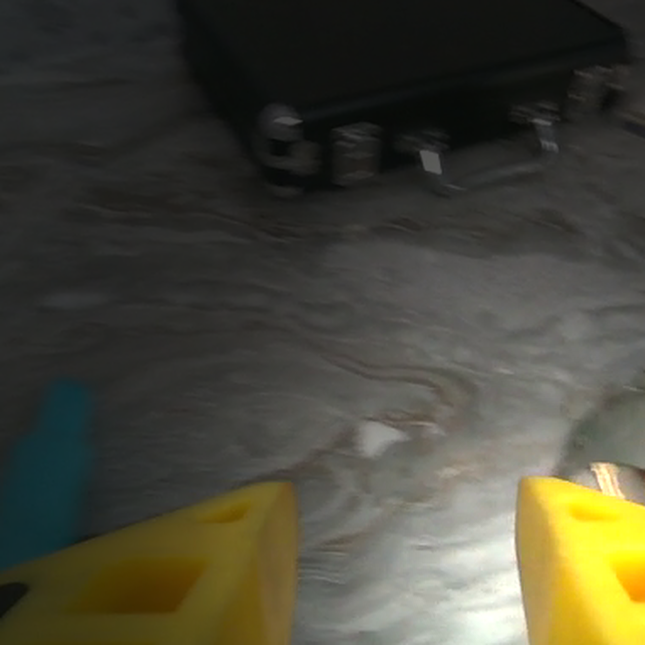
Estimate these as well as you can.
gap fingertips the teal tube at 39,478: 8.4 inches
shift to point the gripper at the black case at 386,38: 0.4 inches to the left, then 0.7 inches up
